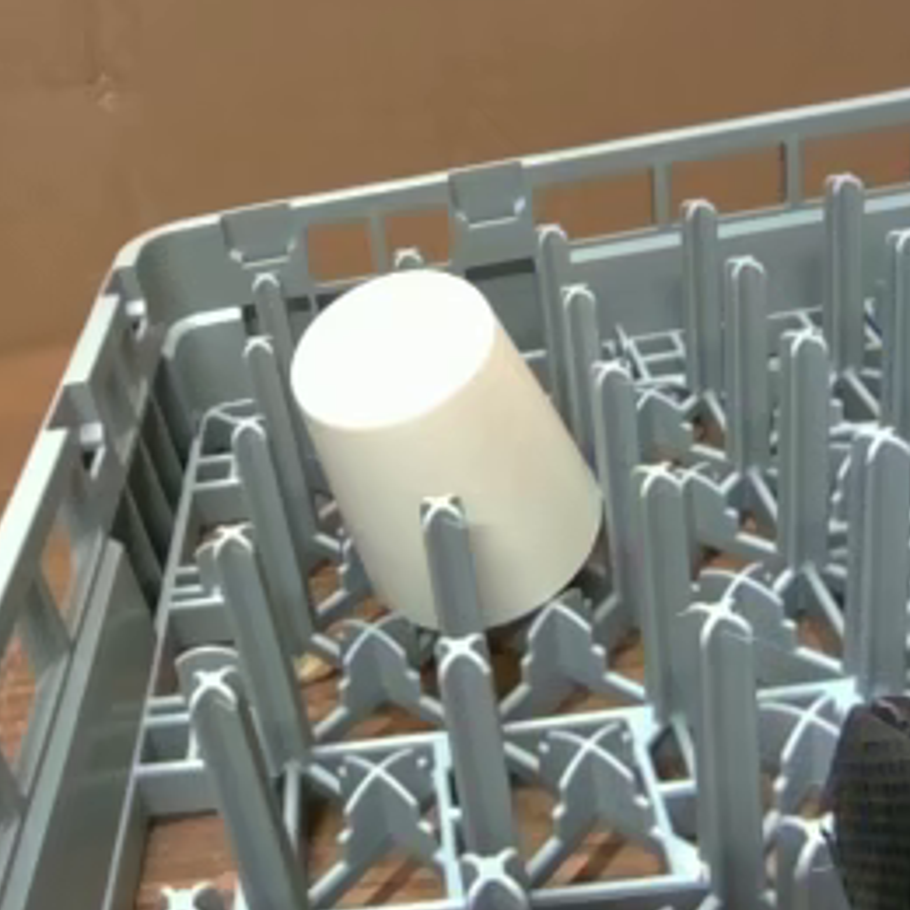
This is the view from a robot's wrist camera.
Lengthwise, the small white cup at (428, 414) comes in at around 10 centimeters.
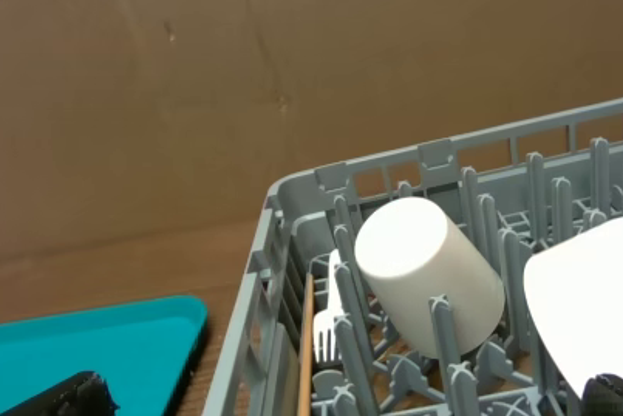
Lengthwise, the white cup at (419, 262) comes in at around 10 centimeters.
